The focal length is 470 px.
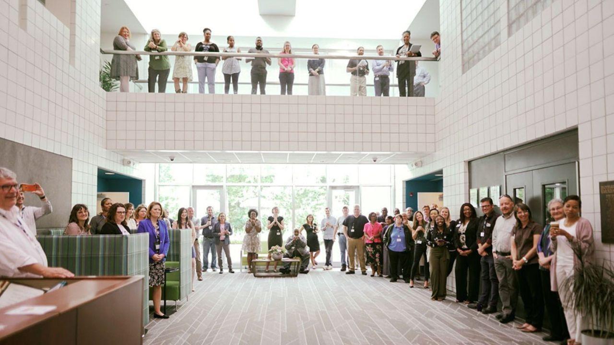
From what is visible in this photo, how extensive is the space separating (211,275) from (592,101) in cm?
798

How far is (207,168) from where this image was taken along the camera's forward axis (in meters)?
13.1

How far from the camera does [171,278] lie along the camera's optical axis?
6.71 metres

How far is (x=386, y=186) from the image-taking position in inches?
526

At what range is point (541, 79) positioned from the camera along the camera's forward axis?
535cm

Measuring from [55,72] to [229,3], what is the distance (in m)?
6.59

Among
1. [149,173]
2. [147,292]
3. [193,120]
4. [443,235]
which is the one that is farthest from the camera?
[149,173]

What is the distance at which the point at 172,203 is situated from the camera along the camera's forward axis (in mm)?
12961

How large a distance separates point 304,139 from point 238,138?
1230 mm

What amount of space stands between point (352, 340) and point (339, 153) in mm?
5066

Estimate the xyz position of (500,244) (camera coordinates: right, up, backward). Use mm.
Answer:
(2379, -884, -5781)

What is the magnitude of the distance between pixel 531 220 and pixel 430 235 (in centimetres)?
227

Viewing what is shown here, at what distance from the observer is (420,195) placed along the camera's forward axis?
1202cm

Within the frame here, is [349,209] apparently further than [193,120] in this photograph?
Yes

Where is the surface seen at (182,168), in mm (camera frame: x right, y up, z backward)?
(-3445, 100, -12984)

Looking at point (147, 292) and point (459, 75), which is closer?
point (147, 292)

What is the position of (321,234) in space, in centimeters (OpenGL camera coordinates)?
(39, -171, -1292)

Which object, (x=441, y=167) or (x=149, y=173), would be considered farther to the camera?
(x=149, y=173)

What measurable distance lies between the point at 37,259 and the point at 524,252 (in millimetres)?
4831

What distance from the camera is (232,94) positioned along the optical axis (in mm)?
8742

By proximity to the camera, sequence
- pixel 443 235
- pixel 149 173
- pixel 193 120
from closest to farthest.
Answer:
pixel 443 235, pixel 193 120, pixel 149 173

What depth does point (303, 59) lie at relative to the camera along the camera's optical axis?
8992mm

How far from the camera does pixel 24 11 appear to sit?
5.88 m
